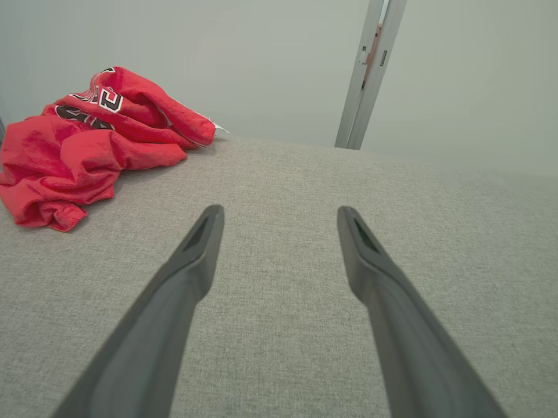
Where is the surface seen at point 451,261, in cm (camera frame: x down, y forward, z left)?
(5.0, 27.3, -16.4)

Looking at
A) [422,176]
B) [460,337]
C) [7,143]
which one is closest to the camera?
[460,337]

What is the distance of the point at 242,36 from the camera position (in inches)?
25.12

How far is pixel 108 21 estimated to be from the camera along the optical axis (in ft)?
2.031

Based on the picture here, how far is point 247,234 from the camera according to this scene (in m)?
0.268

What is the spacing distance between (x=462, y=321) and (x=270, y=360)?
0.508 feet

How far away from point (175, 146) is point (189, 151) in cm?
4.0

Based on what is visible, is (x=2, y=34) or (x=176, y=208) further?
(x=2, y=34)

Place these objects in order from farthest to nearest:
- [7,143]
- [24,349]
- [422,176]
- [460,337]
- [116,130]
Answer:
[422,176]
[116,130]
[7,143]
[460,337]
[24,349]

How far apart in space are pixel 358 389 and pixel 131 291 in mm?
172

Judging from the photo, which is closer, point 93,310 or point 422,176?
point 93,310

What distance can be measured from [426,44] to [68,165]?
744 millimetres

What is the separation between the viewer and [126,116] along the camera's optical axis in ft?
1.036

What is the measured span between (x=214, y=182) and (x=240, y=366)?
0.206 meters

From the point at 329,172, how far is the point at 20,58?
0.850m

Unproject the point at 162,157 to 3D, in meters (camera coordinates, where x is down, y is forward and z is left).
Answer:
(-0.061, 0.326, 0.136)

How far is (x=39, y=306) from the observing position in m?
0.193

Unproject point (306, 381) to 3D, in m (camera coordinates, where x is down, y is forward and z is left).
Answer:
(0.109, 0.182, -0.017)

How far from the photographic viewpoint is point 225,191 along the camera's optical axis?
0.320 metres

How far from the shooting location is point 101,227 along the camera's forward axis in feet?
0.842

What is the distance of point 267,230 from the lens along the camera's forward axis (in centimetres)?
27.6

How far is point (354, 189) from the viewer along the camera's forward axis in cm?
35.6

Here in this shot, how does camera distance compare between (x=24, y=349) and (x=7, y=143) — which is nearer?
(x=24, y=349)
